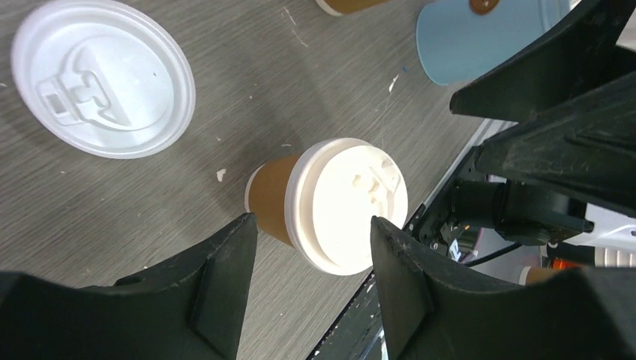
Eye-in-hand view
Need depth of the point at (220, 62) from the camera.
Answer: The camera is 24.8 cm from the point at (220, 62).
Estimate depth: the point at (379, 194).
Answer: Roughly 21.1 cm.
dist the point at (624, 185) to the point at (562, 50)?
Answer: They're about 9.2 cm apart.
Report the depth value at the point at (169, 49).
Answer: Maybe 21.1 cm.
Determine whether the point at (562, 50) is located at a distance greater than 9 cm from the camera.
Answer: yes
